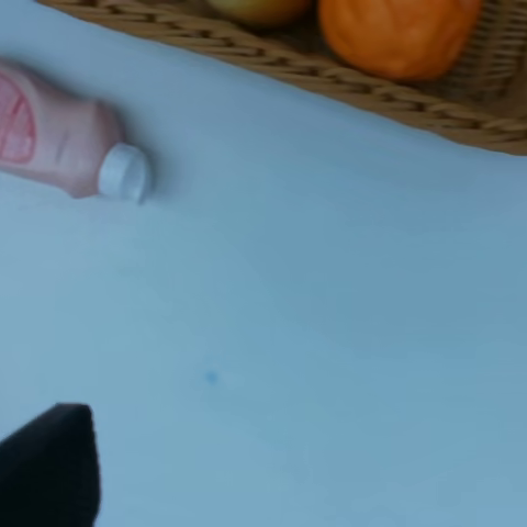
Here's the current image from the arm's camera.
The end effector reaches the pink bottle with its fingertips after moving 14 cm left, 0 cm up and 23 cm forward.
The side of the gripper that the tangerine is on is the right.
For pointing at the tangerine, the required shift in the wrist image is up.
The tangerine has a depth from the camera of 28 cm.
